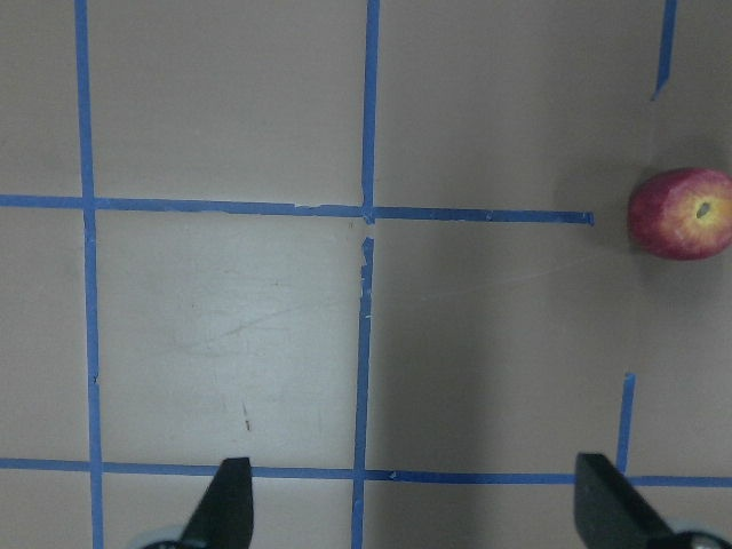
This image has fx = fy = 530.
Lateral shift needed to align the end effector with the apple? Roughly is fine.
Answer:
right: 22 centimeters
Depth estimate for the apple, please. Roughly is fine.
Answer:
roughly 40 centimeters
